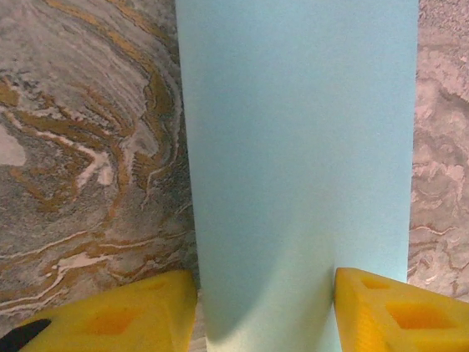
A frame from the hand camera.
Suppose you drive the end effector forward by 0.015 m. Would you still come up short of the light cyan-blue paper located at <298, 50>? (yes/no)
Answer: Yes
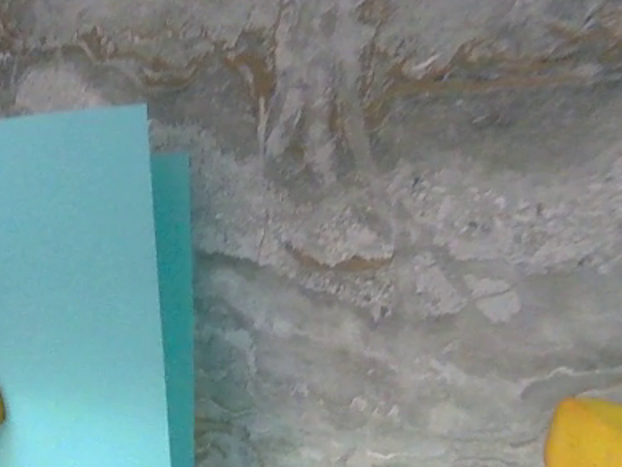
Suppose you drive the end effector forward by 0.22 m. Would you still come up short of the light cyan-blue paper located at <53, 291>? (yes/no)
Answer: No
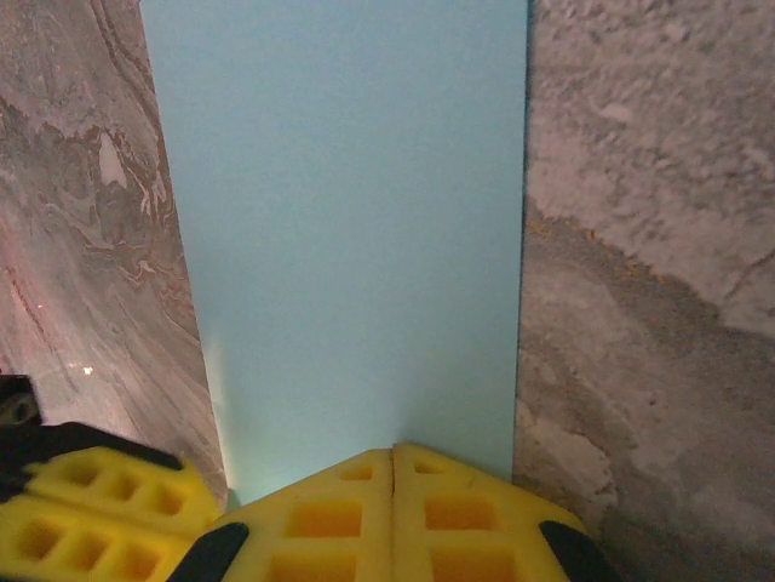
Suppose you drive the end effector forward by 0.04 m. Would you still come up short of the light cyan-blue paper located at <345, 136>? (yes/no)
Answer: No
